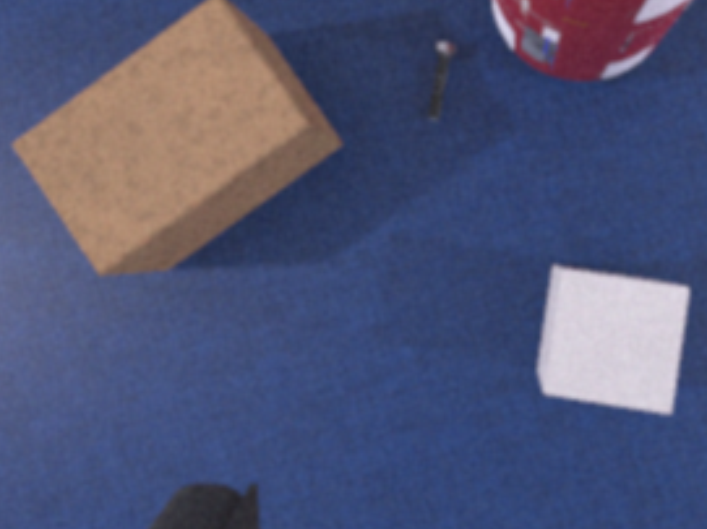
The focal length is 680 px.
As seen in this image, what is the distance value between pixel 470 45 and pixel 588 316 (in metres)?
0.089

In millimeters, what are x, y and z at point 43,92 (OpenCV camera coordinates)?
(-95, -54, 228)

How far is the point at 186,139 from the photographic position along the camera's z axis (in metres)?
0.179

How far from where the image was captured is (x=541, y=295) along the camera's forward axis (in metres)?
0.195

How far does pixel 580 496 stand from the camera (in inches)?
7.67

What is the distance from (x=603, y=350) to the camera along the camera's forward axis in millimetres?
162

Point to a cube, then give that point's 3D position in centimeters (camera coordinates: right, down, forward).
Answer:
(611, 340), at (6.4, 1.9, 16.1)

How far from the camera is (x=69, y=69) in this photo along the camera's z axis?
0.740ft

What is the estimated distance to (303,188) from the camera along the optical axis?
21.0 cm

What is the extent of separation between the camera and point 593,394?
0.534 ft

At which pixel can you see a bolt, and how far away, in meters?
(439, 76), 0.195 meters

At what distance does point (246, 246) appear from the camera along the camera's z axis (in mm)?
215

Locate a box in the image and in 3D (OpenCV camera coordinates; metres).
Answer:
(176,142), at (-0.044, -0.031, 0.179)

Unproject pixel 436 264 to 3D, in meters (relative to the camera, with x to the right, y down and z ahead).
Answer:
(0.025, 0.000, 0.202)
